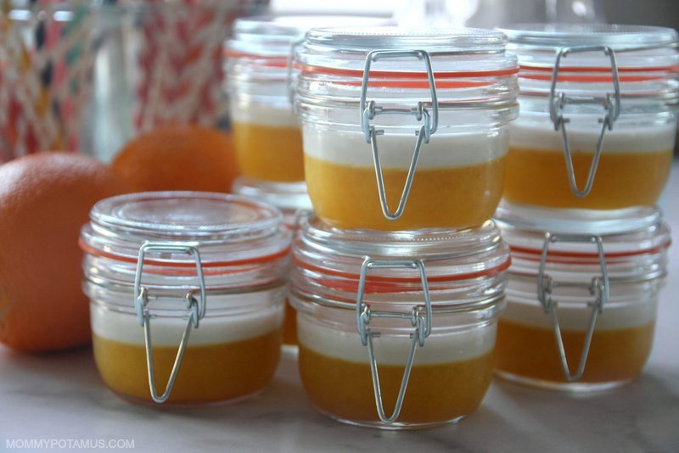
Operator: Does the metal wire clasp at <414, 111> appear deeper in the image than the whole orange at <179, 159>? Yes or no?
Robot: no
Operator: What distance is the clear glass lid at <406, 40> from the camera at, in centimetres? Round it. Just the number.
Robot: 55
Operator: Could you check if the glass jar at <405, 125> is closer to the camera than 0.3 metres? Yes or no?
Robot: no
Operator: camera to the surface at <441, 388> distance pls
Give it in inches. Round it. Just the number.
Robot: 22
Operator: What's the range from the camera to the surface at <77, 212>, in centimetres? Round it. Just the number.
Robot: 63
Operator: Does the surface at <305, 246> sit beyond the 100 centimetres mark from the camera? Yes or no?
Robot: no
